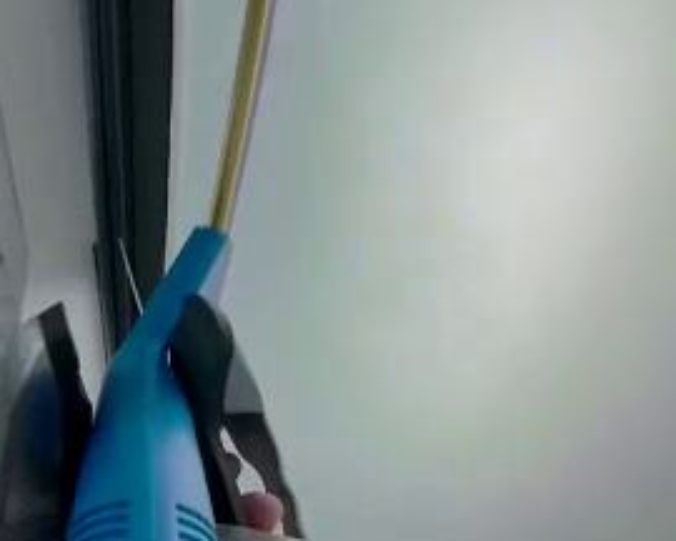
closer to viewer the spot at pixel [31, 444] vs the spot at pixel [3, 324]: spot at pixel [31, 444]
Euclidean the spot at pixel [31, 444]–the spot at pixel [36, 304] (millimeters): 1127
depth diff the spot at pixel [36, 304] - the spot at pixel [41, 442] (millimeters): 801
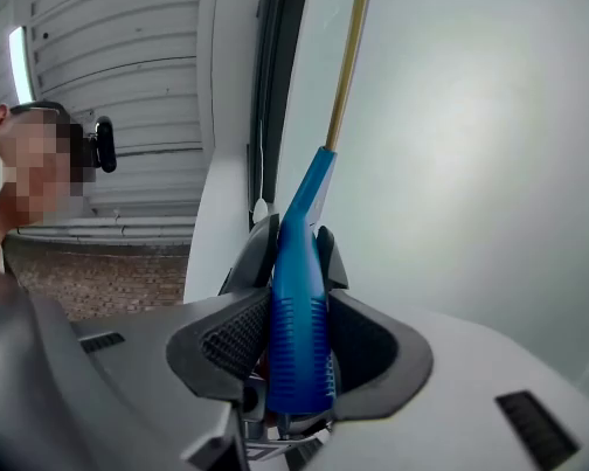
closer to viewer the spot at pixel [202, 276] vs the spot at pixel [193, 171]: spot at pixel [202, 276]
Euclidean the spot at pixel [193, 171]–the spot at pixel [167, 256] (millimeters): 1000
depth diff the spot at pixel [166, 104] - the spot at pixel [180, 64] (millimeters): 210
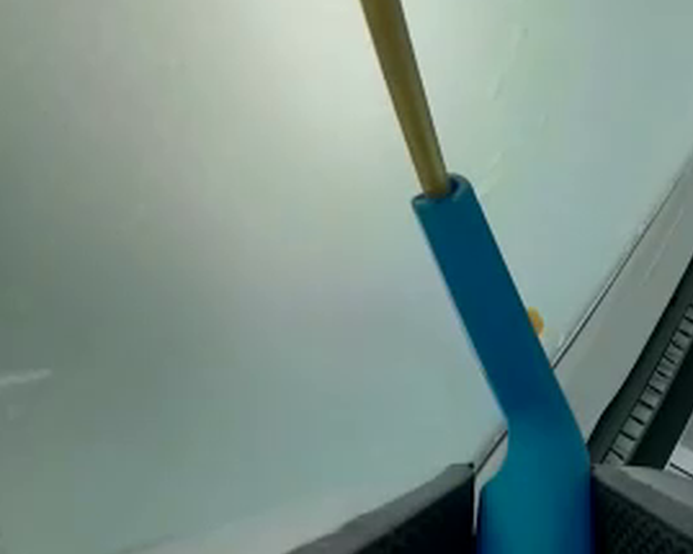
Euclidean the spot at pixel [550, 483]–the spot at pixel [490, 305] (millimeters): 48
depth diff the spot at pixel [547, 462] - the spot at pixel [629, 537] (millimeters): 22
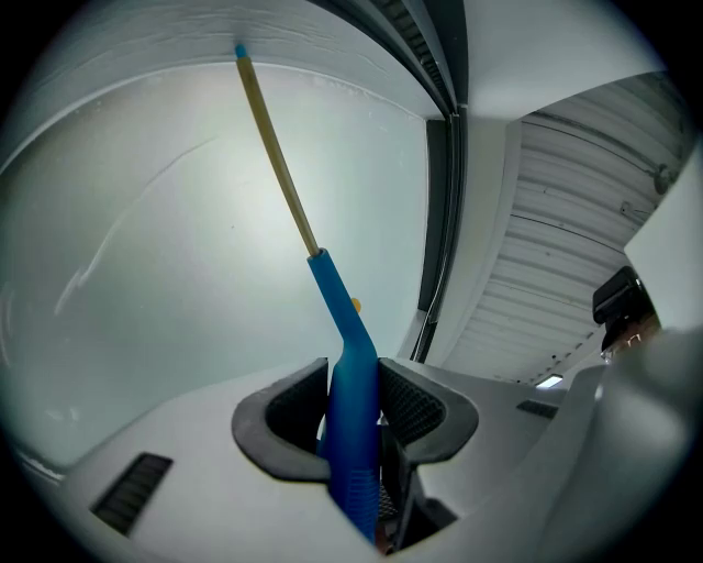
Euclidean the spot at pixel [343, 382]–the spot at pixel [433, 411] (millimeters): 52
depth diff the spot at pixel [335, 305] - the spot at pixel [433, 411] (millimeters): 43
